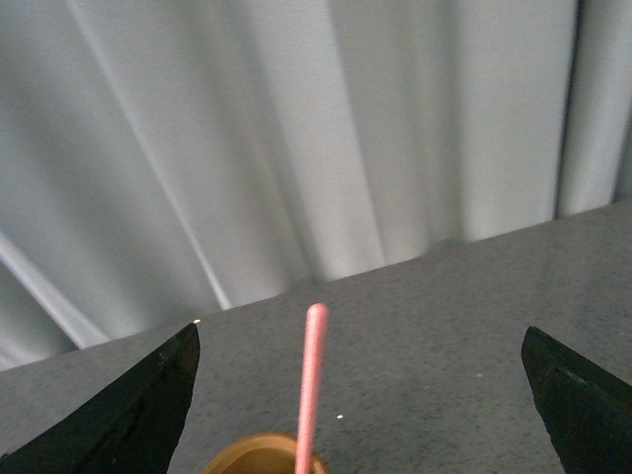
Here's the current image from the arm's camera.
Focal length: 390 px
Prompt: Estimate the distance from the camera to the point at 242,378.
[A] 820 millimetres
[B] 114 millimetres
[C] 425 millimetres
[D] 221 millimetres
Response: [C] 425 millimetres

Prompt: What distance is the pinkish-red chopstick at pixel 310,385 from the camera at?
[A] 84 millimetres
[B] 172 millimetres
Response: [B] 172 millimetres

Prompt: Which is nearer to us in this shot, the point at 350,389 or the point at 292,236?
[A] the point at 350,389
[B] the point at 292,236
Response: [A] the point at 350,389

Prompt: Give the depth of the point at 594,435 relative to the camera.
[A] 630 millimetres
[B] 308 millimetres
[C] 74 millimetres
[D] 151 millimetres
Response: [C] 74 millimetres

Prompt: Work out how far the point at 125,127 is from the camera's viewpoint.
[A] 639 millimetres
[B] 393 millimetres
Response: [B] 393 millimetres

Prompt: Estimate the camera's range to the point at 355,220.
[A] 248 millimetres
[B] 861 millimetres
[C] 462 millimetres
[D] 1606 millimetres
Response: [C] 462 millimetres

